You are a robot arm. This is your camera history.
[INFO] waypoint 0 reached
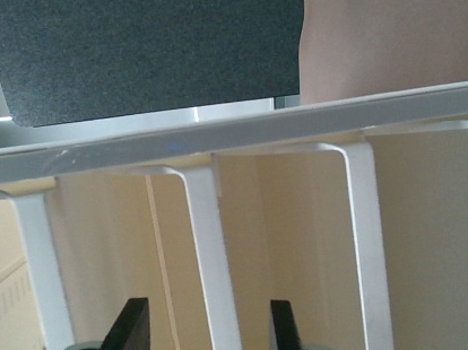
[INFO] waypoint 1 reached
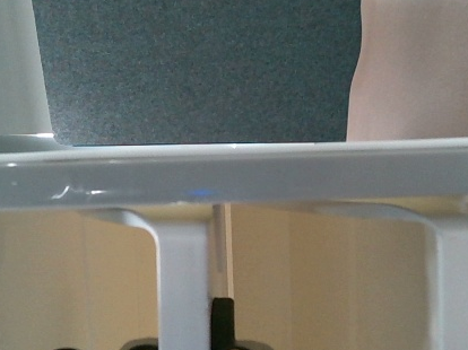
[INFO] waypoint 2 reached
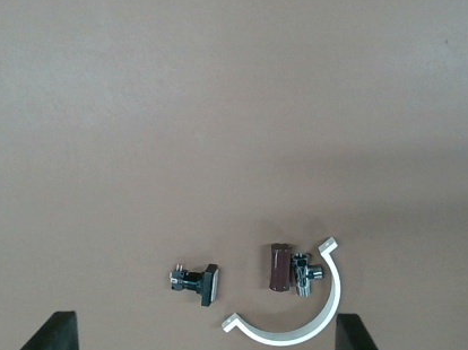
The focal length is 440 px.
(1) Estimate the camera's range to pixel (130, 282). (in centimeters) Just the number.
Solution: 61.8
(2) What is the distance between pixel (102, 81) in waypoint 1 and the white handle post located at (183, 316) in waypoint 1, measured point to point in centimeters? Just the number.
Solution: 264.8
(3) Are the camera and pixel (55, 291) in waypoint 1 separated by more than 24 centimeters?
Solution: Nope
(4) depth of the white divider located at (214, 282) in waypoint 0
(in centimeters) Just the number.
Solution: 17.7
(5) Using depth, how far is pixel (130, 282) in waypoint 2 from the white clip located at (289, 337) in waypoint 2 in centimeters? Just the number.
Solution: 23.8
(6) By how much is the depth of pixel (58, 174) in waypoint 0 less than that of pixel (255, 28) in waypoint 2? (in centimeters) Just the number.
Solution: 40.6
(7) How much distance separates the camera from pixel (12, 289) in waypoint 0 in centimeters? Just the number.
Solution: 27.6
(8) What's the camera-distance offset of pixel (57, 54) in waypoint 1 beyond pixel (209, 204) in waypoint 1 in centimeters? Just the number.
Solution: 239.1
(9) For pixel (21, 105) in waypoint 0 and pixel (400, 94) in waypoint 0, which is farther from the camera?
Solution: pixel (21, 105) in waypoint 0
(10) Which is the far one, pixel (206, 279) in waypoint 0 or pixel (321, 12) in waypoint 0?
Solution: pixel (321, 12) in waypoint 0
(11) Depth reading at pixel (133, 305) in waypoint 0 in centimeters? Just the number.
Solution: 15.3
